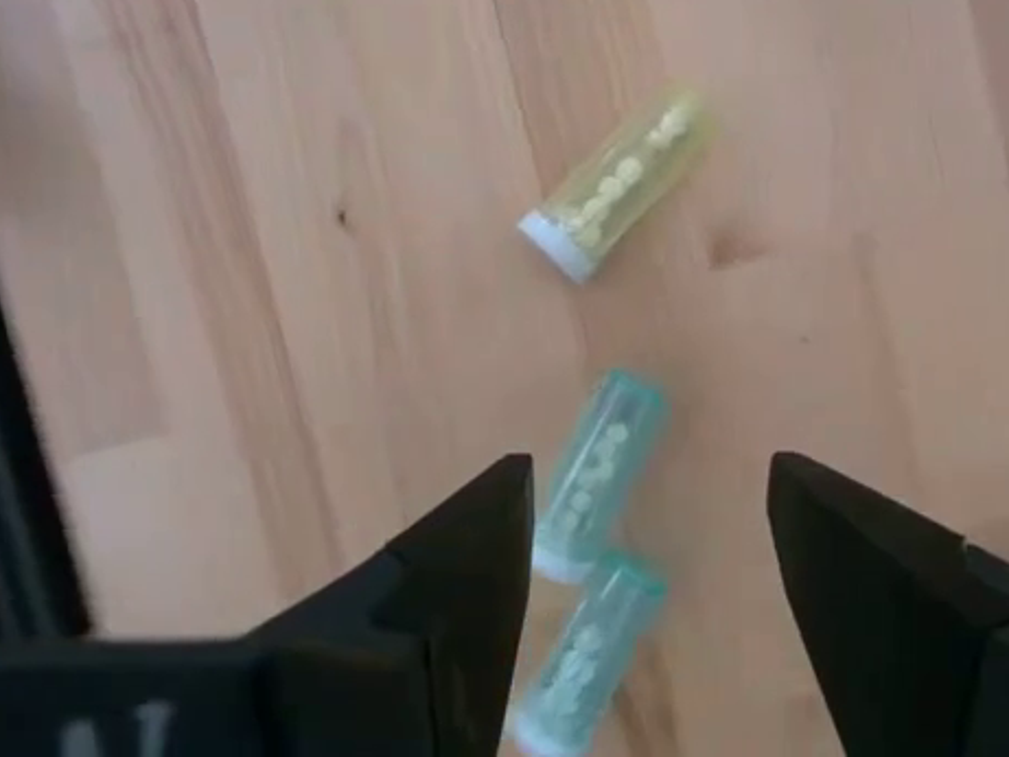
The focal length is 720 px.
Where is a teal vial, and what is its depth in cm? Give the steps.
Pixel: (600, 473)
Endpoints: (551, 578), (642, 378)
Apparent span = √((642 - 551)² + (578 - 378)²) = 220 px
Actual span ≈ 7.2 cm
Depth = focal length · actual span / apparent span = 720 · 7.2 / 220 = 23.6 cm
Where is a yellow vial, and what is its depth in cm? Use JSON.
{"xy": [613, 184], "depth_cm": 22.4}
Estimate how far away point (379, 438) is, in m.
0.239
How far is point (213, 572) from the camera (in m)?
0.248
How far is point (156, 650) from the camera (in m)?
0.035
